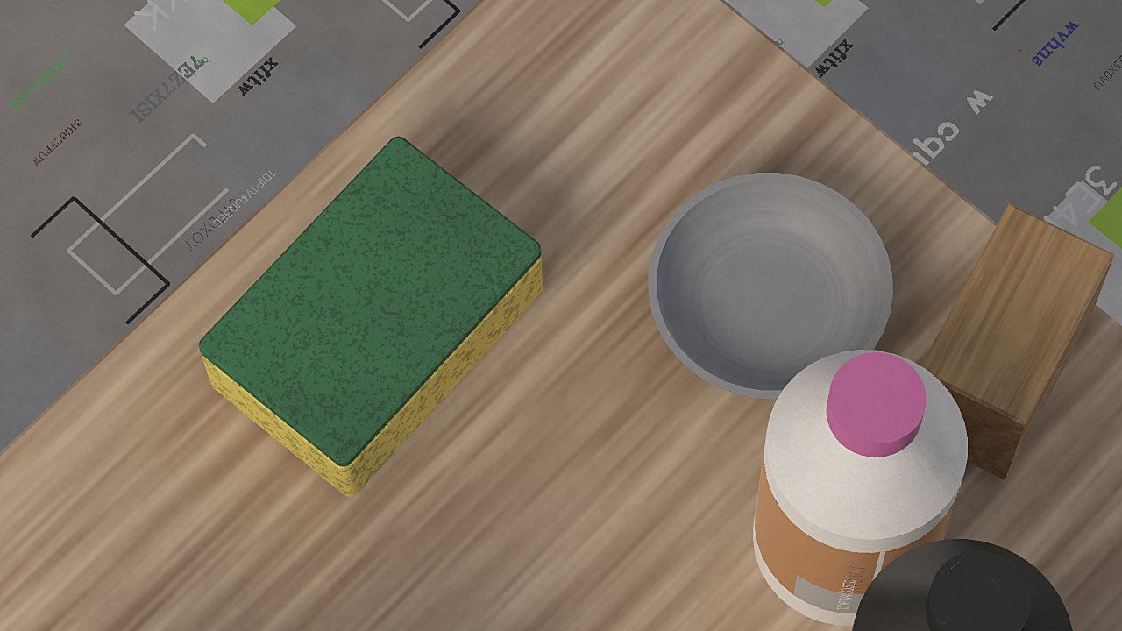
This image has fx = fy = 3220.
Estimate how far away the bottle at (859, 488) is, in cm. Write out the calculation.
Real size ~ 6.2 cm
Edge pixels: (761, 468), (953, 507)
Size in the image = sqrt((953 - 761)**2 + (507 - 468)**2) = 196 px
Distance = focal length * real size / size in the image = 3220 * 6.2 / 196 = 101.9 cm
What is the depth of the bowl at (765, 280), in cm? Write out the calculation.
Real size ~ 8.5 cm
Edge pixels: (661, 333), (872, 227)
Size in the image = sqrt((872 - 661)**2 + (333 - 227)**2) = 236 px
Distance = focal length * real size / size in the image = 3220 * 8.5 / 236 = 116.0 cm
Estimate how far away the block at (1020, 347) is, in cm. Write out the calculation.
Real size ~ 4.2 cm
Edge pixels: (951, 311), (1062, 369)
Size in the image = sqrt((1062 - 951)**2 + (369 - 311)**2) = 125 px
Distance = focal length * real size / size in the image = 3220 * 4.2 / 125 = 108.2 cm
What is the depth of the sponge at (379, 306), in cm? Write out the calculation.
Real size ~ 11.0 cm
Edge pixels: (265, 431), (479, 197)
Size in the image = sqrt((479 - 265)**2 + (431 - 197)**2) = 317 px
Distance = focal length * real size / size in the image = 3220 * 11.0 / 317 = 111.7 cm
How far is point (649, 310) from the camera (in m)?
1.154
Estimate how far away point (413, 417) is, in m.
1.124
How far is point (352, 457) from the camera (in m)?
1.095
